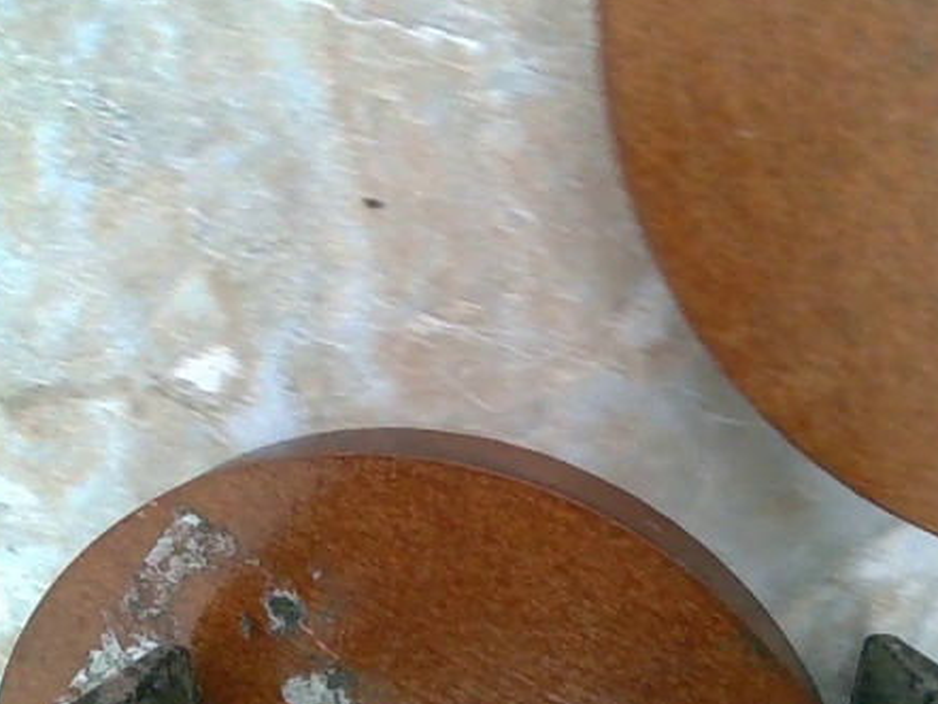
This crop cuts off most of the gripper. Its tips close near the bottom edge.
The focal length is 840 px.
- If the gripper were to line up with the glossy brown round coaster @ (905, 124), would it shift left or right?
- right
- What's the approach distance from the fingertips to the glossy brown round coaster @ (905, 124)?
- 0.6cm
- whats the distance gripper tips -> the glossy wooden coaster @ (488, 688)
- 0.6cm
